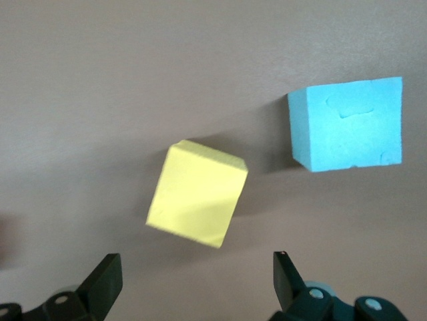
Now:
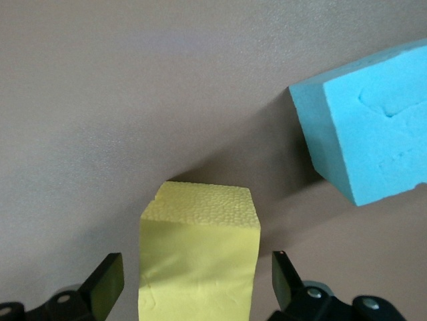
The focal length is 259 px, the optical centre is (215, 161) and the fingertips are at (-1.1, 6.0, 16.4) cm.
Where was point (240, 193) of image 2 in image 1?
[237, 158]
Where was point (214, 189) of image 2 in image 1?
[219, 152]
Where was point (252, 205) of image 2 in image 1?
[245, 165]
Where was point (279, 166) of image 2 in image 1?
[269, 149]
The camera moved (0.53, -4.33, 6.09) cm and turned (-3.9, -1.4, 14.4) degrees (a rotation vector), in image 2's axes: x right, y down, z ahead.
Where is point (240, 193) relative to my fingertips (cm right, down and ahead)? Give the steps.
Match in image 1: (237, 158)
Lens distortion: small
Corrected for the turn = (237, 158) rotated by (3.9, 1.4, -14.4) degrees = (240, 134)
Parallax in y = 134 − 193 = -59 px
Pixels from centre = 134 − 161 = -27 px
Depth = (focal length × move down − pixels from centre × move ahead) ÷ parallax = (259 × (-4.33) − (-27) × 6.09) ÷ (-59) = (-1121.47 − (-164.43)) ÷ (-59) = -957.04 ÷ (-59) = 16.2 cm
Right of the camera = (x − centre x) × depth ÷ focal length = (240 − 215) × 16.2 ÷ 259 = 1.6 cm
Down from the camera = (y − centre y) × depth ÷ focal length = (193 − 161) × 16.2 ÷ 259 = 2.0 cm
From the fingertips = (right, down, depth) − fingertips = (1.6, 2.0, 16.2) − (-1.1, 6.0, 16.4) = (2.7, -4.0, -0.2) cm
Is that point where the fingertips would close? no
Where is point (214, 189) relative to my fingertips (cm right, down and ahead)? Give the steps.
Match in image 1: (219, 152)
Lens distortion: small
Corrected for the turn = (219, 152) rotated by (3.9, 1.4, -14.4) degrees = (221, 133)
Parallax in y = 133 − 189 = -56 px
Pixels from centre = 133 − 161 = -28 px
Depth = (focal length × move down − pixels from centre × move ahead) ÷ parallax = (259 × (-4.33) − (-28) × 6.09) ÷ (-56) = (-1121.47 − (-170.52)) ÷ (-56) = -950.95 ÷ (-56) = 17.0 cm
Right of the camera = (x − centre x) × depth ÷ focal length = (214 − 215) × 17.0 ÷ 259 = -0.1 cm
Down from the camera = (y − centre y) × depth ÷ focal length = (189 − 161) × 17.0 ÷ 259 = 1.8 cm
From the fingertips = (right, down, depth) − fingertips = (-0.1, 1.8, 17.0) − (-1.1, 6.0, 16.4) = (1.0, -4.2, 0.6) cm
Is that point where the fingertips would close? no
